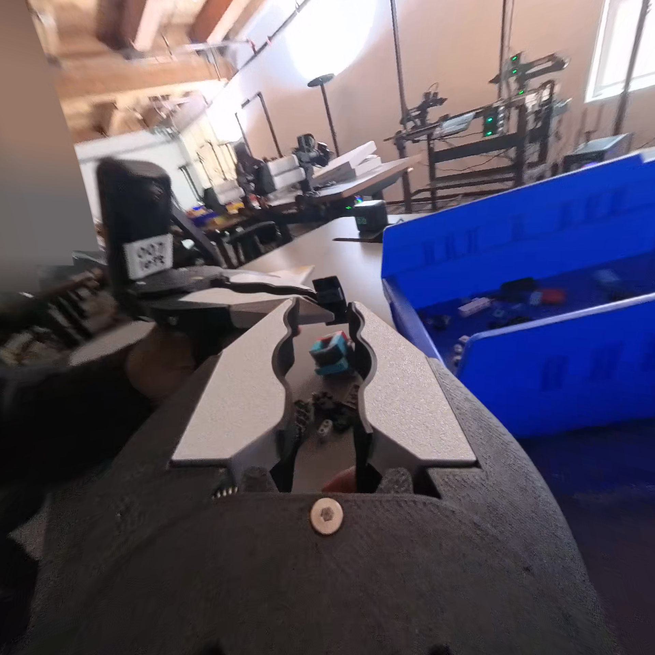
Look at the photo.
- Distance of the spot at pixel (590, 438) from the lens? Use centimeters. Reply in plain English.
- The camera is separated from the spot at pixel (590, 438) by 17 cm.
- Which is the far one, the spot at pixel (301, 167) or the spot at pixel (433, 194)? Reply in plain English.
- Measured from the camera, the farther of the spot at pixel (301, 167) and the spot at pixel (433, 194) is the spot at pixel (433, 194).
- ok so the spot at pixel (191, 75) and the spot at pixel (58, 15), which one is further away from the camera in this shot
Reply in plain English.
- Of the pair the spot at pixel (191, 75) and the spot at pixel (58, 15), the one farther out is the spot at pixel (191, 75).
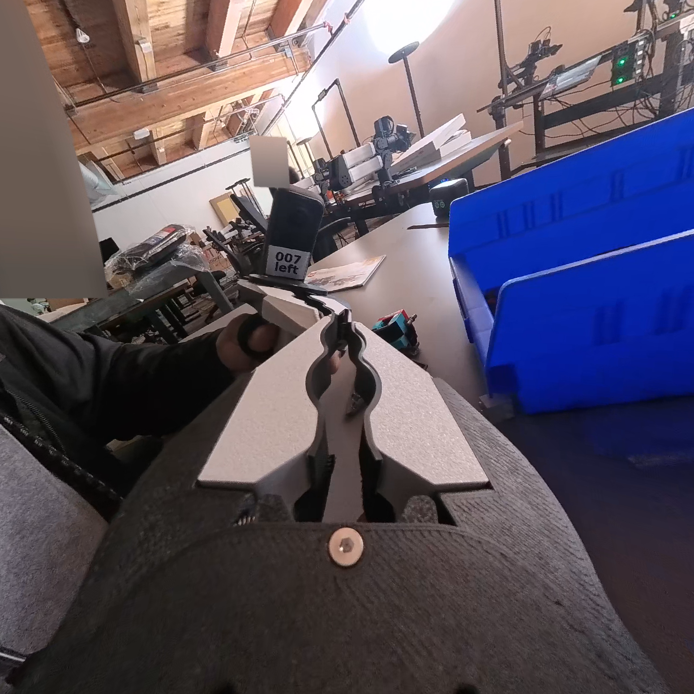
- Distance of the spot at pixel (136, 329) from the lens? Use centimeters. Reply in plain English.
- The camera is separated from the spot at pixel (136, 329) by 268 cm.
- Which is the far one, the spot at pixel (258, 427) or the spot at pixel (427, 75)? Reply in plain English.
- Measured from the camera, the farther of the spot at pixel (258, 427) and the spot at pixel (427, 75) is the spot at pixel (427, 75).
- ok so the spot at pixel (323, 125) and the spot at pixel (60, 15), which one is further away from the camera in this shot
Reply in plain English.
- Of the pair the spot at pixel (323, 125) and the spot at pixel (60, 15), the one farther out is the spot at pixel (323, 125).
